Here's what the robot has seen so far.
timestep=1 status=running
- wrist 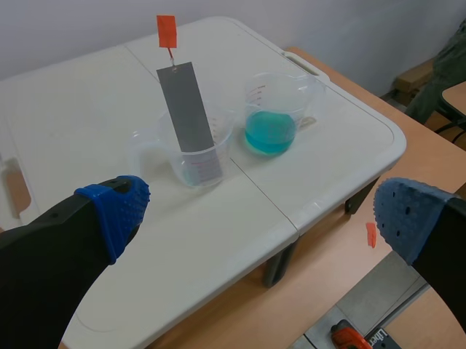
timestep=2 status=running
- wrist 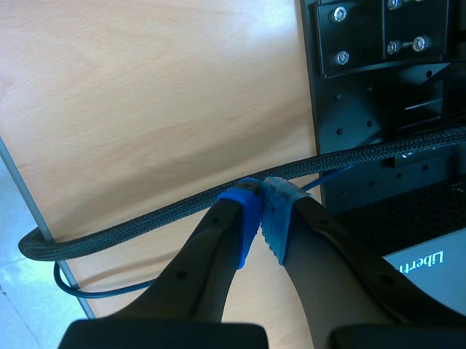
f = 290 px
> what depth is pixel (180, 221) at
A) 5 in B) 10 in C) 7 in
B
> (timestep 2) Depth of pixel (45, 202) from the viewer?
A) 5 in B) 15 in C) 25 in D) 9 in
D
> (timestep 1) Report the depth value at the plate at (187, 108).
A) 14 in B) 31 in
A
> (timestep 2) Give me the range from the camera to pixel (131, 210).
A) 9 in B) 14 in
A
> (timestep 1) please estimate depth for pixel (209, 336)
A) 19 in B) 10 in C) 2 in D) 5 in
A
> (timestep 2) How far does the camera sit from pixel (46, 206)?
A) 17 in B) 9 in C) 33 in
B
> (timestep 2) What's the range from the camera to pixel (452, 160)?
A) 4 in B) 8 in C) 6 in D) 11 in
D
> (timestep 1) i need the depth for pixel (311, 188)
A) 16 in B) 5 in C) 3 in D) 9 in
A
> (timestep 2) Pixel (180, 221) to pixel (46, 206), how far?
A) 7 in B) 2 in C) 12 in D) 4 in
D
